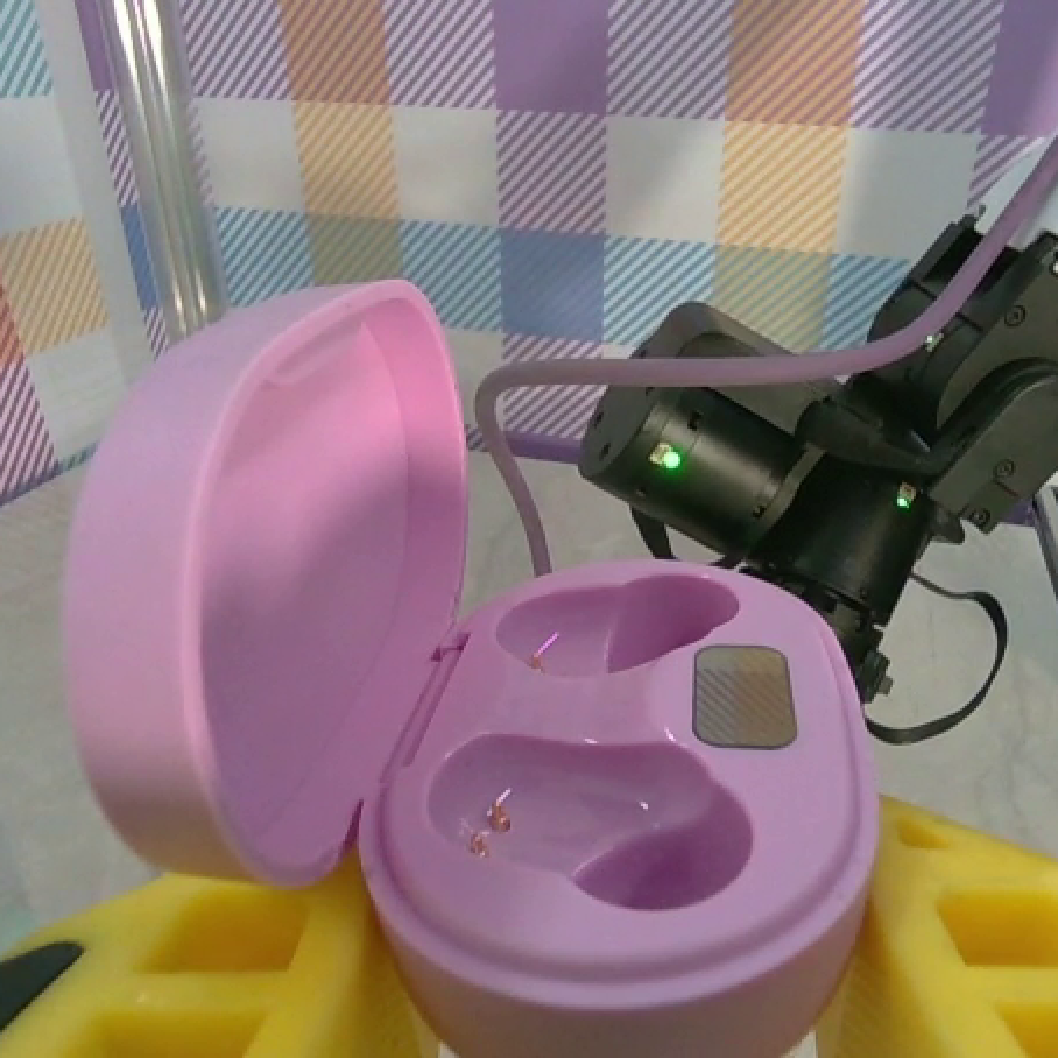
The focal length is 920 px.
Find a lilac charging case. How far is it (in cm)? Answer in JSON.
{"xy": [618, 861], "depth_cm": 6.9}
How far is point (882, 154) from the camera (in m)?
0.641
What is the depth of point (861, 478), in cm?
31.4
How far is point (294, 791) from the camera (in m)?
0.070
